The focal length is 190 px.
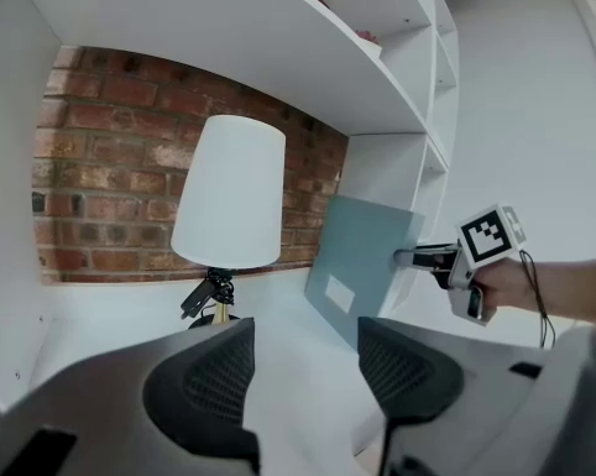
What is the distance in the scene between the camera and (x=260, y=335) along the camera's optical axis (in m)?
0.378

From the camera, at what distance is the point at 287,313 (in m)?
0.471

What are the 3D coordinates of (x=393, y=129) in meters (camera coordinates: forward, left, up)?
(0.370, -0.226, 0.257)

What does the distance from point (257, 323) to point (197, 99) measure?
1.697ft

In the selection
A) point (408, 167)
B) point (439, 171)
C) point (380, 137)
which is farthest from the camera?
point (439, 171)

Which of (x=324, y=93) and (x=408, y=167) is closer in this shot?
(x=324, y=93)

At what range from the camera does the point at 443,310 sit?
0.753 metres

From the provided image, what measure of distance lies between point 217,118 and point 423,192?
66.0cm

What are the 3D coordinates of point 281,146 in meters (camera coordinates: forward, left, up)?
(0.225, 0.022, 0.118)

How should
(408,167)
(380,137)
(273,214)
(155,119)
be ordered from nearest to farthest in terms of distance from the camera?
(273,214)
(155,119)
(408,167)
(380,137)

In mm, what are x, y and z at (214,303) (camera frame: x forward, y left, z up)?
(411, 195, -155)

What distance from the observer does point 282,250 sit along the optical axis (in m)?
0.597

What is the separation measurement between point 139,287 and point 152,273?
84 millimetres

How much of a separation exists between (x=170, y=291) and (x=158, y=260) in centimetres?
9.0

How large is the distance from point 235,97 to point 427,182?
2.120 ft

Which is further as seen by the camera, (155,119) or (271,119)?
(271,119)

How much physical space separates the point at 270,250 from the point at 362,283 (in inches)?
9.94

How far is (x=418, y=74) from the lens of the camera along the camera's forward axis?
0.299m

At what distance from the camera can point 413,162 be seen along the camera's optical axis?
0.359 meters

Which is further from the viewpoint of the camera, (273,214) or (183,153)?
(183,153)

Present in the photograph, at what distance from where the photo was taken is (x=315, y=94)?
1.008 ft

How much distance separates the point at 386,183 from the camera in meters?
0.416

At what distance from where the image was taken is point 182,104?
0.303 meters
